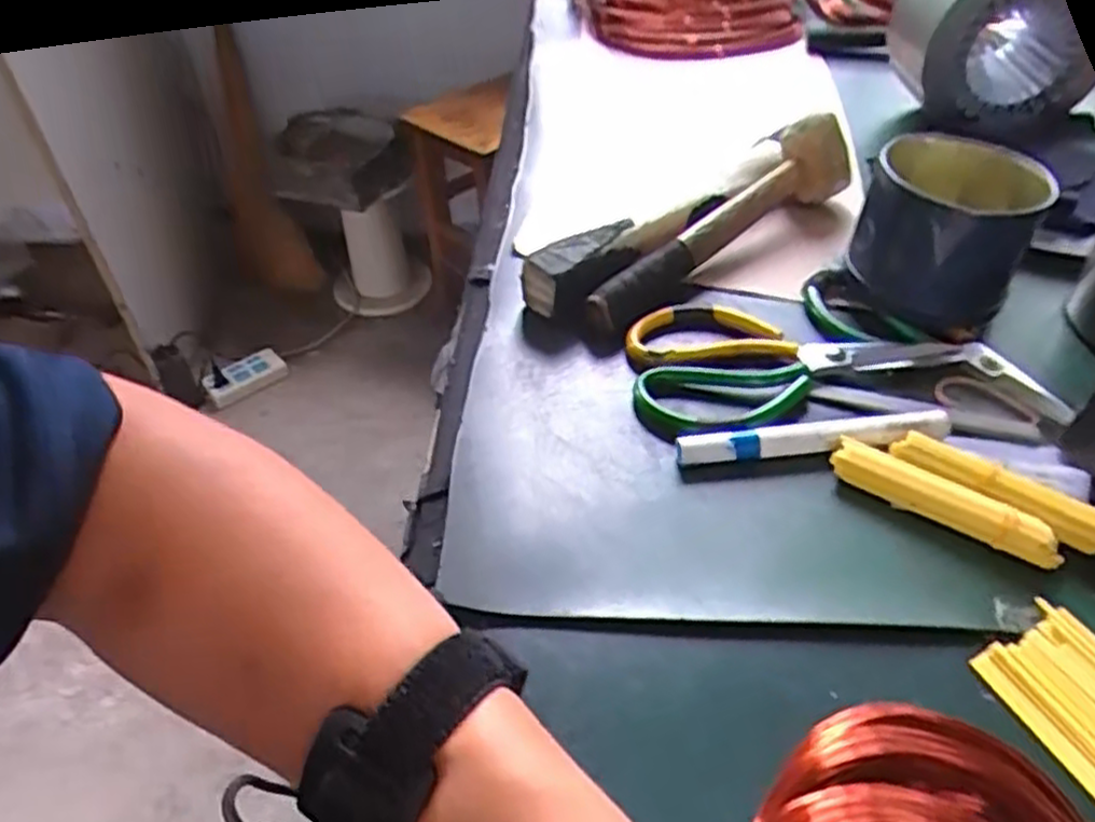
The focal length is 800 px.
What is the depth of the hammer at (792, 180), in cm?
55.1
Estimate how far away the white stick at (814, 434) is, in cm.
42.3
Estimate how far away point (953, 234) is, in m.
0.459
